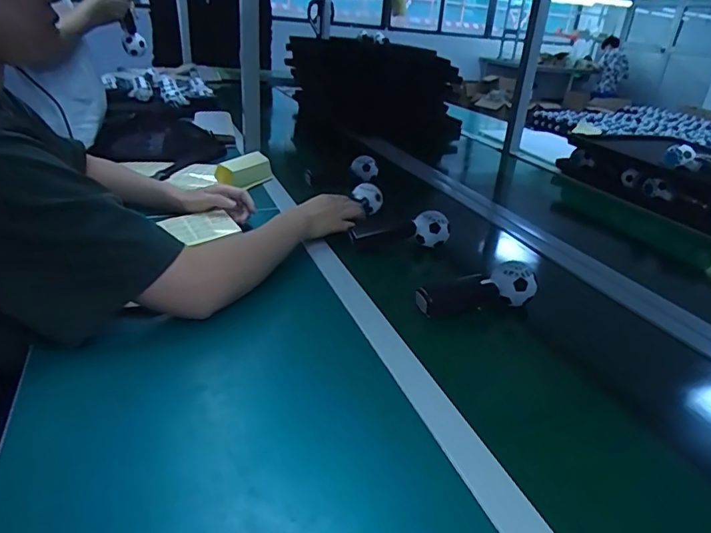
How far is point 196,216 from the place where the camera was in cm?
83.8

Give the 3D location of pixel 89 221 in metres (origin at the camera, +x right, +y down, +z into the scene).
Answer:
(-0.266, -0.045, 0.504)

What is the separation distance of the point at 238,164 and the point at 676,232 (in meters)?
0.991

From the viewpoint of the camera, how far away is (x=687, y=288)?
1.146 meters

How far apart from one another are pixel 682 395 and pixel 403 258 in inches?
20.19

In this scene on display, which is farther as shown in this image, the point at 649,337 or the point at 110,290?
the point at 649,337

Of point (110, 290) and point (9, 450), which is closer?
point (9, 450)

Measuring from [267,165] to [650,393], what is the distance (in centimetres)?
86.8

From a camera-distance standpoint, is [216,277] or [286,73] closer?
[216,277]

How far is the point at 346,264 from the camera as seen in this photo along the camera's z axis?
819 millimetres

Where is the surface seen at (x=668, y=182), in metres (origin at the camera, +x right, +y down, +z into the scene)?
(0.718, -0.193, 1.086)

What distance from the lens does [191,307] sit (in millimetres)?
590

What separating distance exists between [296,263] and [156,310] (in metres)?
0.206

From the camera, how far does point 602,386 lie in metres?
0.841

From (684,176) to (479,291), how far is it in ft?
2.400

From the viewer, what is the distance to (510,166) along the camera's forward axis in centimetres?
152.4

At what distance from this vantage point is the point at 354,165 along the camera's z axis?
1129mm

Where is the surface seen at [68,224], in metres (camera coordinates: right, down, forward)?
(-0.282, -0.042, 0.496)

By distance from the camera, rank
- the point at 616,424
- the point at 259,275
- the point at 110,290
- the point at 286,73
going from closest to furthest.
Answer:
1. the point at 110,290
2. the point at 259,275
3. the point at 616,424
4. the point at 286,73

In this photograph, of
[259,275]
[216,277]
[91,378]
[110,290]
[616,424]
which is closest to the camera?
[91,378]

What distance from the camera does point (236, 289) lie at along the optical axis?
24.68 inches

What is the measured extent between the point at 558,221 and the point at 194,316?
3.792ft

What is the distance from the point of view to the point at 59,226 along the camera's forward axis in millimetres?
493
